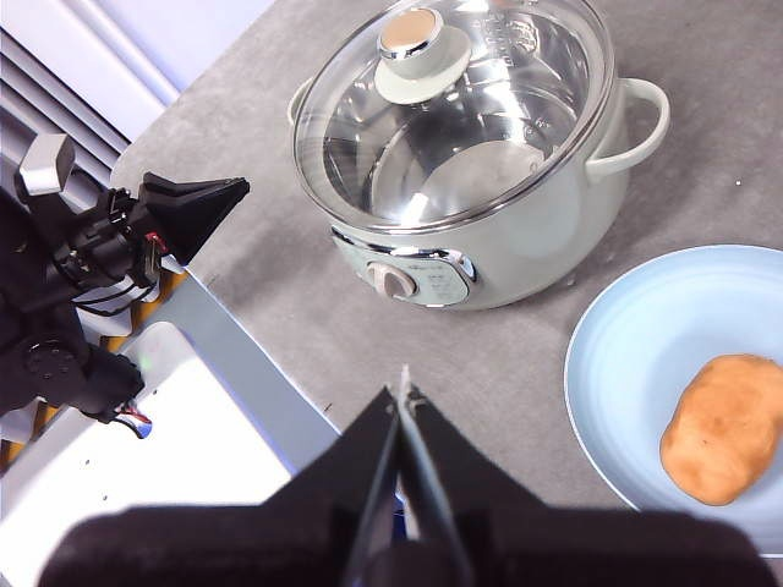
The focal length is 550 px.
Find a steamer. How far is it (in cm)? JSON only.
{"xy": [514, 257], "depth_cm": 38.6}
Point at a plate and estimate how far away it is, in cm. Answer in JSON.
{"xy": [624, 355], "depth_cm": 39.6}
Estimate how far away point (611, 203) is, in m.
0.402
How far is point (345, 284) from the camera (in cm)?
53.0
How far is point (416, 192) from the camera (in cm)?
52.7
